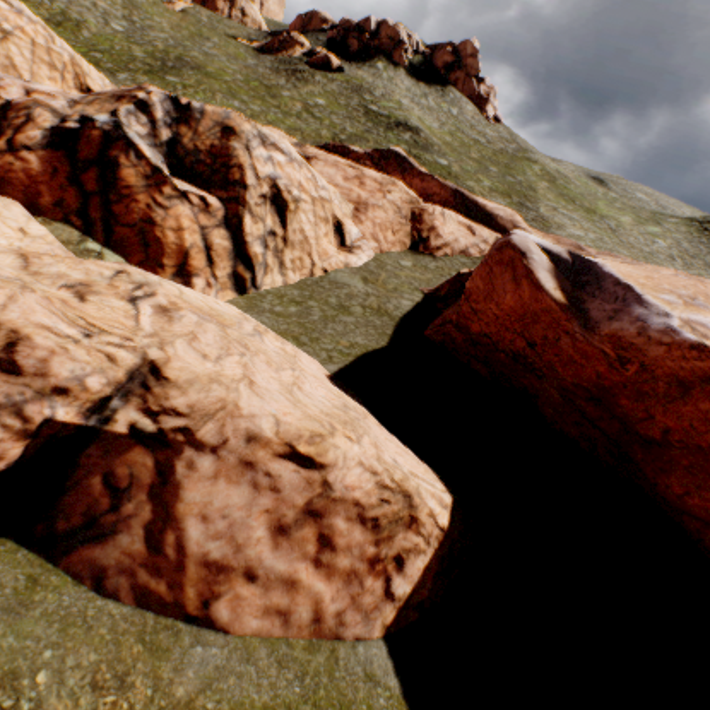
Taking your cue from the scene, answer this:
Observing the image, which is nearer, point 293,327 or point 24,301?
point 24,301

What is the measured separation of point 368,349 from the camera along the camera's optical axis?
20416mm

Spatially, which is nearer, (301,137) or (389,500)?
(389,500)

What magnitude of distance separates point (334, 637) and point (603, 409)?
33.8ft

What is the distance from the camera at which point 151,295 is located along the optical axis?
1433cm

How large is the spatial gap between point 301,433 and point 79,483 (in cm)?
443

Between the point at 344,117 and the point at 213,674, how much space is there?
4952cm

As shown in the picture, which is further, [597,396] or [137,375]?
[597,396]

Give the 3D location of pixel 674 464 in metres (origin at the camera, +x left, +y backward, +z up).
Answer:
(-8.65, -14.56, -2.92)

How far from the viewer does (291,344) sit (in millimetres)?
18240

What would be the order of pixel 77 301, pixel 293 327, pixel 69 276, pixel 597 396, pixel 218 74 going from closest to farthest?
pixel 77 301 < pixel 69 276 < pixel 597 396 < pixel 293 327 < pixel 218 74

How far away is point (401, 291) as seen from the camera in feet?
83.8

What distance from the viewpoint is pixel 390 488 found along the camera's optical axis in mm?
12286

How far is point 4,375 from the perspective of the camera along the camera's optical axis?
1060cm

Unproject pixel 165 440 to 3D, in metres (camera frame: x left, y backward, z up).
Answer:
(3.84, -11.49, -1.70)

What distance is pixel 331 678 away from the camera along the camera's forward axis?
1041 cm

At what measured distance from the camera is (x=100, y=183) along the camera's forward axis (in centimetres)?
1961

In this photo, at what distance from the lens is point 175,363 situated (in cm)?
1236

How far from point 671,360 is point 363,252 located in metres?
17.5

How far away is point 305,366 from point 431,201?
2296 cm

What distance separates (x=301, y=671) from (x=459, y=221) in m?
27.3

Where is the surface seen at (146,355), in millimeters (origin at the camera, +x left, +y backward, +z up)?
(4526, -12216, 42)

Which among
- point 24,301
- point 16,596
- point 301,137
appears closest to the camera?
point 16,596
